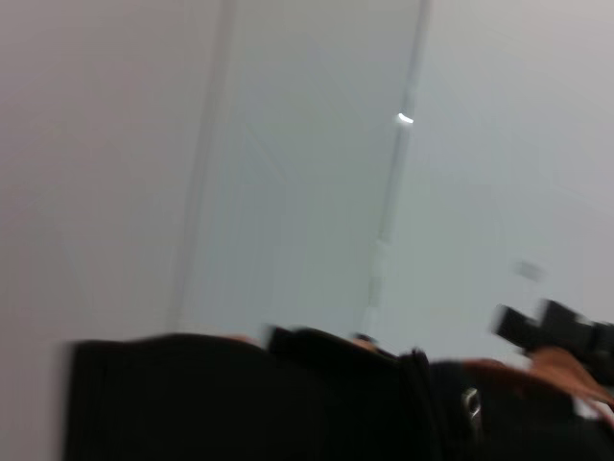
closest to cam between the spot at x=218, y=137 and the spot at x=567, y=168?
The spot at x=218, y=137

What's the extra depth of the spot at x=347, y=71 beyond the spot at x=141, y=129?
Roughly 266mm

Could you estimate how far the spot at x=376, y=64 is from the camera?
Roughly 794mm

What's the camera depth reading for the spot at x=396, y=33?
Roughly 832mm

